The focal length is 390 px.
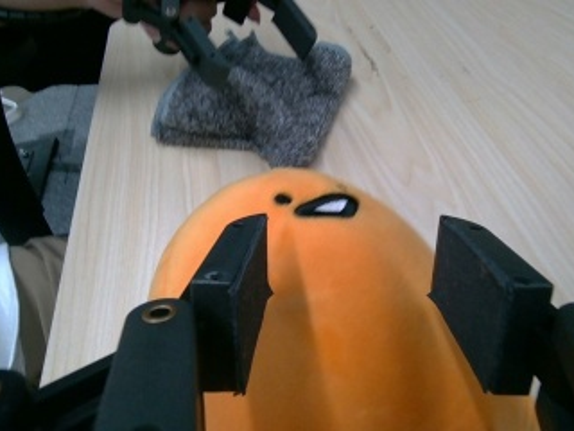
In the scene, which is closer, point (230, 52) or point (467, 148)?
point (467, 148)

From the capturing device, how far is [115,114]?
1.184 feet

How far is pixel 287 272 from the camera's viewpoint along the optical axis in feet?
0.38

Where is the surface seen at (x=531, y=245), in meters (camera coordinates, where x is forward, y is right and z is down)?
(0.233, 0.153, 0.019)

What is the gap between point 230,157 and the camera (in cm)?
31.1

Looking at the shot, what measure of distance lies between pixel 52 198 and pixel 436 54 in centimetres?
125.2

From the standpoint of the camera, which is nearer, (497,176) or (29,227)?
(497,176)

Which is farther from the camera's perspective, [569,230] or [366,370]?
[569,230]

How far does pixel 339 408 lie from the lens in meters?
0.09

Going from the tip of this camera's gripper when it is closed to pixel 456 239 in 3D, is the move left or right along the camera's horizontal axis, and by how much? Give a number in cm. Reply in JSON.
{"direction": "right", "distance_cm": 2.3}

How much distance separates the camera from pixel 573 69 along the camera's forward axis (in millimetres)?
343

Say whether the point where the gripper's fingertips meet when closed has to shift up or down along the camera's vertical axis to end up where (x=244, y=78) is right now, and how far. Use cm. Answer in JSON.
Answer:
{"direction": "up", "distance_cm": 10.8}

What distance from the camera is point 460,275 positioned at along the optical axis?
86 millimetres

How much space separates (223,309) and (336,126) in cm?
27.2

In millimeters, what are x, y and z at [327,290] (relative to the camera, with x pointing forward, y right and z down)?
(108, 11, 21)

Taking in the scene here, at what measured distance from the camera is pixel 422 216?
0.839ft

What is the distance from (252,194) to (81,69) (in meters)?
1.37

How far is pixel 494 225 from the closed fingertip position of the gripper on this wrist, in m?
0.18

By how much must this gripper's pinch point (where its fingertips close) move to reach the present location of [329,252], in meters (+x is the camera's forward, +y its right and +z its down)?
(0.008, -0.004, 0.005)

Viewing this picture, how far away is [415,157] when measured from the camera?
291 millimetres

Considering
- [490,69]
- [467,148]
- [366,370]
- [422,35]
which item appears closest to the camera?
[366,370]

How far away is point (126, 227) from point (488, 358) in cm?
25.3

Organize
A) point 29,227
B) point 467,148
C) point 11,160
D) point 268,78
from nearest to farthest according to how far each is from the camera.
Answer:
point 467,148 → point 268,78 → point 11,160 → point 29,227

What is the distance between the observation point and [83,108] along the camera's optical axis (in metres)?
1.56

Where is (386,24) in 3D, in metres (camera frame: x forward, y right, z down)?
(0.423, 0.110, -0.211)

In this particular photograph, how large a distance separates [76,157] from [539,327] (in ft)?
5.04

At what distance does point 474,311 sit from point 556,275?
18.4 centimetres
